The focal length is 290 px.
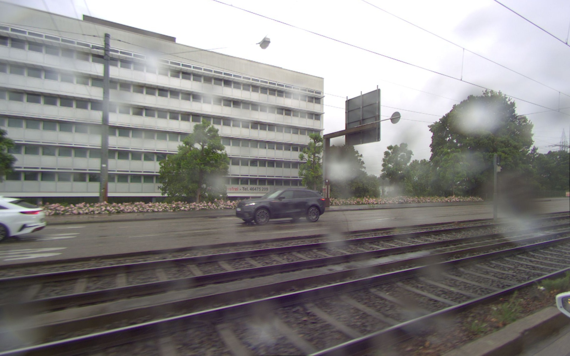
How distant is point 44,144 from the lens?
132 ft

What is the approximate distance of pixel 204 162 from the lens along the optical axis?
72.9 feet

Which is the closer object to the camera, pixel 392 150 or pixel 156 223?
pixel 156 223

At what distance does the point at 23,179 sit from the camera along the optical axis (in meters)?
39.3

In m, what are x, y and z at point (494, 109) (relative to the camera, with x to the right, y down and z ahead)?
(31.15, -10.21, 43.92)

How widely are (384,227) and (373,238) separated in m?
2.30

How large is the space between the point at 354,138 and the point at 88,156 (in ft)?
131

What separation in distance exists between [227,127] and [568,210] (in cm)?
4617

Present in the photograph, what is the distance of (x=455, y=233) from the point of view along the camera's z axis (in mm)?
10915

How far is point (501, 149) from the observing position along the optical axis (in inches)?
1580

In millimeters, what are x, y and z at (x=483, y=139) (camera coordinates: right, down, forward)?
(27289, -5426, 40628)

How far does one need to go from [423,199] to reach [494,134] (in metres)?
21.5

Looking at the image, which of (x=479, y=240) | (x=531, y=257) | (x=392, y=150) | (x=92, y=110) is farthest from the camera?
(x=92, y=110)

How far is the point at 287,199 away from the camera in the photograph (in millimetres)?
14247

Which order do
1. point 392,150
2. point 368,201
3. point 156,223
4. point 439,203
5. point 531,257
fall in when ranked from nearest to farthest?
point 531,257
point 156,223
point 368,201
point 439,203
point 392,150

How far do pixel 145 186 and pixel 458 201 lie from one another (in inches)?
1719

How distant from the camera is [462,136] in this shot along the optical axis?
42.7m

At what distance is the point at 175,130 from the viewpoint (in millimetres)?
48787

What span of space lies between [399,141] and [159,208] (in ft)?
84.2

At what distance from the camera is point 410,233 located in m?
10.5

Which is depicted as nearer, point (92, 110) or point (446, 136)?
point (92, 110)

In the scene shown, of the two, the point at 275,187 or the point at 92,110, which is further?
the point at 275,187

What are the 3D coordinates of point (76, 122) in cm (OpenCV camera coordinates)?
(-3046, -806, 4220)
